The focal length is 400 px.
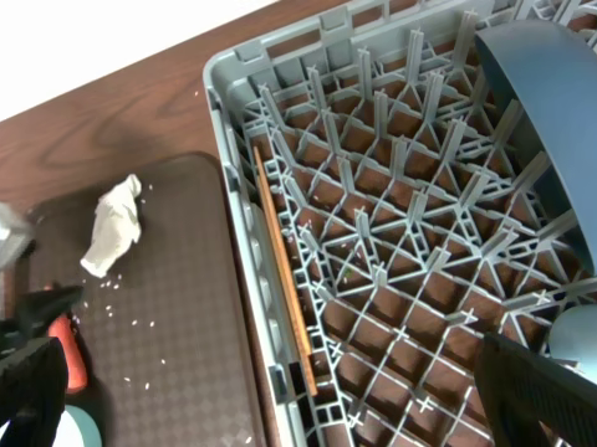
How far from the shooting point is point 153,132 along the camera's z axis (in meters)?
0.54

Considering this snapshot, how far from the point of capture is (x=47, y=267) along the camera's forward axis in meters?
0.51

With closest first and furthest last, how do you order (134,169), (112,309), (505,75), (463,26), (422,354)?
(505,75), (422,354), (463,26), (112,309), (134,169)

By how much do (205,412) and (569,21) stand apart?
1.885 feet

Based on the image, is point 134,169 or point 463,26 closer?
point 463,26

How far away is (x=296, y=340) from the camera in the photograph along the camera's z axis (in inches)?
15.83

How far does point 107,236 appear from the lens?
0.48m

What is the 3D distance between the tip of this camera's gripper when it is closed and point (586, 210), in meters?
0.23

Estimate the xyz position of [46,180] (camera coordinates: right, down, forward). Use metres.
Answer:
(-0.361, -0.061, 0.552)

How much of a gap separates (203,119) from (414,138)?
10.59 inches

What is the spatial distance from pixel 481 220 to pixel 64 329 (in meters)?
0.48

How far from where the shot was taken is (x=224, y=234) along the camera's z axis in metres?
0.47

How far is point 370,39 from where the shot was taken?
45.2 cm

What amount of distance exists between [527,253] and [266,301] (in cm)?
25.1

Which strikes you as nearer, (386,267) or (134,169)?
(386,267)

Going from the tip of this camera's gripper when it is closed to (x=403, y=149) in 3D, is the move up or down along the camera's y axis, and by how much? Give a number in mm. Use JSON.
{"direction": "up", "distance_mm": 104}

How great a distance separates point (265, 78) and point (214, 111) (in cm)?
9.8

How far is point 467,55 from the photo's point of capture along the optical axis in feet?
1.49

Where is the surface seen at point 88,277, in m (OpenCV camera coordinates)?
(-0.264, 0.068, 0.491)

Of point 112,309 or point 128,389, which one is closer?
point 128,389

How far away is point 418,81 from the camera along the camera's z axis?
46.5 centimetres

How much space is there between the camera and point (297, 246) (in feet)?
1.43

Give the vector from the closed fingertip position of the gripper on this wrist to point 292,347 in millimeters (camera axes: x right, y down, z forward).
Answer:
(1, 84, 294)

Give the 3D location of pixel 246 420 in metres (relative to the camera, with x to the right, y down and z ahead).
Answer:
(-0.053, 0.201, 0.409)

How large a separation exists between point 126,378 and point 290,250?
237 mm

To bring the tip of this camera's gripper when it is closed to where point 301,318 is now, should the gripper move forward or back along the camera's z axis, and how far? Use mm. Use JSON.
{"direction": "forward", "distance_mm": 311}

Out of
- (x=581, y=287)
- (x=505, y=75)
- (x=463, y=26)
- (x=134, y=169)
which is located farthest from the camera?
(x=134, y=169)
